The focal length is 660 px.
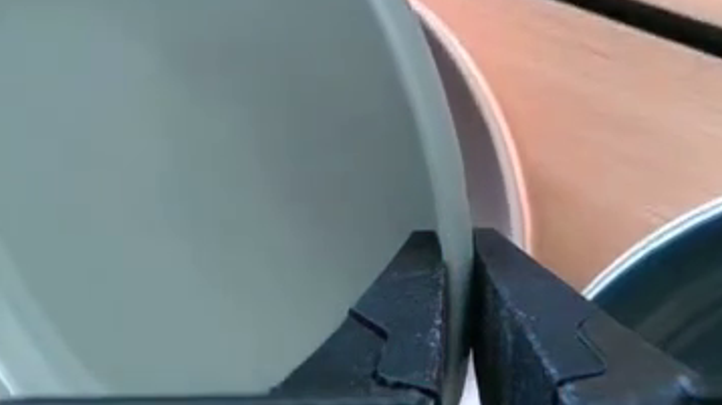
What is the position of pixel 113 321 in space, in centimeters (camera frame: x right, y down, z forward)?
(-6.3, 3.0, 17.3)

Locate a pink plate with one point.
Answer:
(497, 180)

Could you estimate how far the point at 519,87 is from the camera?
192mm

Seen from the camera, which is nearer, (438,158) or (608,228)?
(438,158)

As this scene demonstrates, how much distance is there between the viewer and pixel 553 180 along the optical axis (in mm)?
189

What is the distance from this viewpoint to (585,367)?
63 millimetres

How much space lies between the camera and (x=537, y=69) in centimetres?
18.9

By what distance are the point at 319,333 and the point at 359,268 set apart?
0.020m

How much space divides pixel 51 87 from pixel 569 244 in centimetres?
14.6

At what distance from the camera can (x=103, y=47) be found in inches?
5.95

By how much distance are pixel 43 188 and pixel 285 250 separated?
0.077m

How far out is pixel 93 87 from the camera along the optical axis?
0.157 m

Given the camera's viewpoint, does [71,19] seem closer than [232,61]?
No

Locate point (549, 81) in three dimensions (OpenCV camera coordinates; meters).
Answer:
(0.056, -0.036, 0.187)

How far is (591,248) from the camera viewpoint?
0.186 meters

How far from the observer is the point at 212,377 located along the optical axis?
160 millimetres

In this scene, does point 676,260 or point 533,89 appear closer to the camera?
point 676,260

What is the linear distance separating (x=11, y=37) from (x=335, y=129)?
100 mm
